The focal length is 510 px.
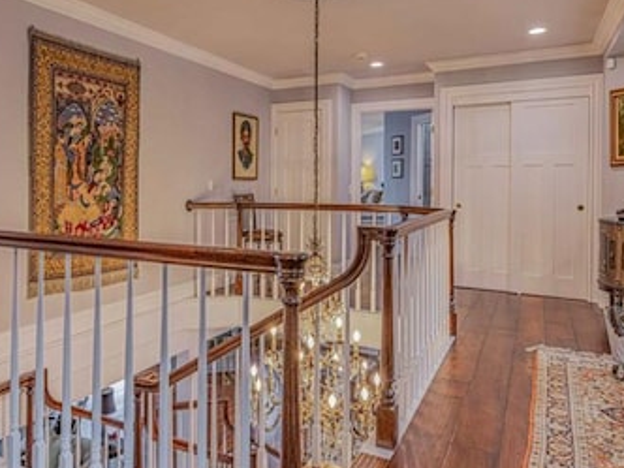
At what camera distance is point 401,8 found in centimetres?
377

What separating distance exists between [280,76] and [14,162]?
11.9 feet

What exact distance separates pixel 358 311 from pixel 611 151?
2686mm

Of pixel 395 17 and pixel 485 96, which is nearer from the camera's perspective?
pixel 395 17

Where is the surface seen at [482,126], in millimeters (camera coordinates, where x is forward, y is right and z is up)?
(5557, 1722, 1138)

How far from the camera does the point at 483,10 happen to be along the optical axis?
12.7ft

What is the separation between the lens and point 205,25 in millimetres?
4028

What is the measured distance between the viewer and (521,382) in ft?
10.4

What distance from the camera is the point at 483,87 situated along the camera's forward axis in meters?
5.43

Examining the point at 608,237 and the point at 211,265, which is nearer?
the point at 211,265

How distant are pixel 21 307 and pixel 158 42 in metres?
2.49

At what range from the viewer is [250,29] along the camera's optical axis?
4.17 m

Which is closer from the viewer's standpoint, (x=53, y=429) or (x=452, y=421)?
(x=452, y=421)

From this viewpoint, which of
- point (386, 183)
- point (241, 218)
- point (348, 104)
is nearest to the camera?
point (241, 218)

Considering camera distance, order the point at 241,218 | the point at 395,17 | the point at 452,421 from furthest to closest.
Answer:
the point at 241,218
the point at 395,17
the point at 452,421

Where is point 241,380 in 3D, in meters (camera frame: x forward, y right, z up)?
(1.57, -0.22, -0.43)

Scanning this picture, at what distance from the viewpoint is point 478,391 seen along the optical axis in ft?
9.90

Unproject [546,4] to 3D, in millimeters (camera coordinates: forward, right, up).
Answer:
(3821, 1644, 1658)

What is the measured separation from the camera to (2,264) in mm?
3083

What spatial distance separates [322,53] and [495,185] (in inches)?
87.9

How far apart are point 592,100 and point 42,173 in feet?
15.8

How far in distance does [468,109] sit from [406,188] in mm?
3793

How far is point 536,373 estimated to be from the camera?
3318 mm
